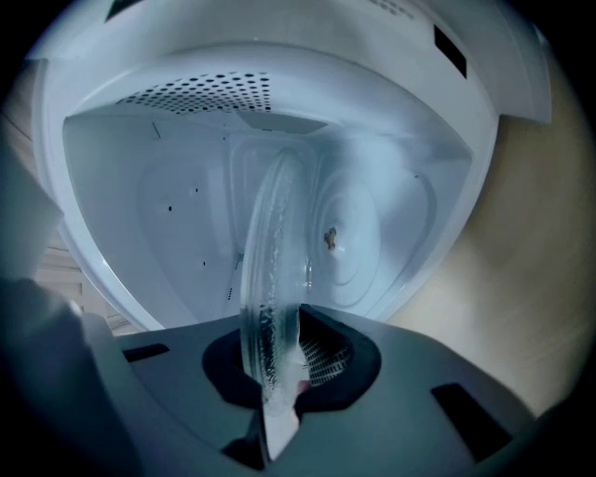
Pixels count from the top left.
> the open microwave seen at 186,205 further than 300 millimetres from cam
Options: Yes | No
No
> How far back from the lens is point 414,141?
Options: 34 millimetres | 64 millimetres
64 millimetres
> What is the distance between the open microwave seen at 186,205 and the small hub seen at 329,238, measured point to point?
Options: 133 millimetres | 84 millimetres | 210 millimetres
210 millimetres
> The small hub seen at 329,238 — depth?
Options: 438 millimetres | 219 millimetres
219 millimetres
> What's the distance from my viewpoint to point 391,177?
Options: 64 millimetres | 97 millimetres
97 millimetres
